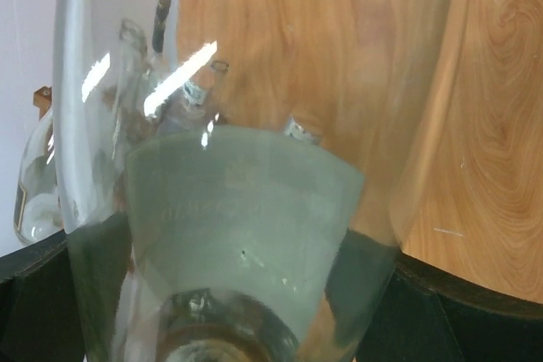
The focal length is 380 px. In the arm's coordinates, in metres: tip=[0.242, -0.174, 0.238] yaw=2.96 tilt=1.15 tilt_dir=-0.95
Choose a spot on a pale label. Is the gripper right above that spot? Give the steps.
Pale label: pixel (229, 225)
Where the gripper would land: (498, 176)
Offset right in the image ≈ 0.058 m (measured in the arm's xy plane; from this camera angle, the point appears left of the landing spot)
Offset up in the image ≈ 0.021 m (measured in the arm's xy plane; from this camera angle, the point appears below the landing spot)
Image right, in the arm's axes = (cos(yaw), sin(yaw)) = (cos(2.96), sin(2.96)) = (-0.984, 0.181)
Image up, in the arm's axes = (-sin(yaw), cos(yaw)) = (-0.181, -0.984)
Move = offset right × image right + offset up × image up = 0.058 × (-0.984, 0.181) + 0.021 × (-0.181, -0.984) = (-0.061, -0.010) m
New position = tip + move = (0.242, -0.174) + (-0.061, -0.010) = (0.181, -0.184) m
Distance to move = √((-0.061)² + (-0.010)²) = 0.062 m
Lined up (within 0.02 m)? 0.062 ≥ 0.02, so no
